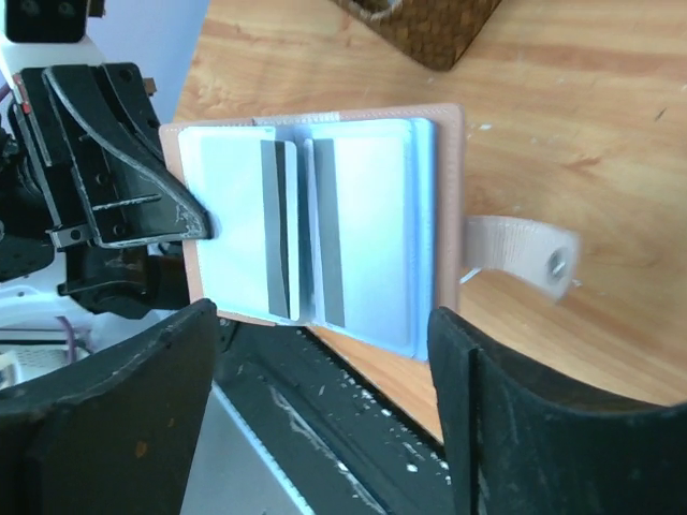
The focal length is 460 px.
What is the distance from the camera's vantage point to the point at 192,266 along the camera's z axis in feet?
0.82

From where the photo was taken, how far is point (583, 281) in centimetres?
26.9

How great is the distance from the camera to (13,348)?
730 millimetres

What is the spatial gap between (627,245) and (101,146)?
299 mm

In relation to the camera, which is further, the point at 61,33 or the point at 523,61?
the point at 523,61

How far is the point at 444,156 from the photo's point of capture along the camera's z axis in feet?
0.54

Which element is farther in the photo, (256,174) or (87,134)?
(87,134)

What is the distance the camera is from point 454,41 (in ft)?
1.09

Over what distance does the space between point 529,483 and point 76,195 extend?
27.2 centimetres

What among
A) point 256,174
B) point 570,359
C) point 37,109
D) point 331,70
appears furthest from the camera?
point 331,70

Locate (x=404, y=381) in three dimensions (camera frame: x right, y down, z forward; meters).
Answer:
(0.045, 0.093, 0.346)

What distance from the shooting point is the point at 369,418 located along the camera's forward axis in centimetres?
36.2

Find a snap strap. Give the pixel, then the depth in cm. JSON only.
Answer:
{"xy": [517, 250], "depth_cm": 19.0}

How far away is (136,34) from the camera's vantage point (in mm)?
660

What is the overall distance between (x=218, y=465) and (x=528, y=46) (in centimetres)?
48.3

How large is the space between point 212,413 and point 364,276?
39.2 cm

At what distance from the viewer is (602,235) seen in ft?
0.87

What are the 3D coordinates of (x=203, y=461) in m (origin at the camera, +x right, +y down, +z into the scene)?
(-0.156, 0.228, 0.511)
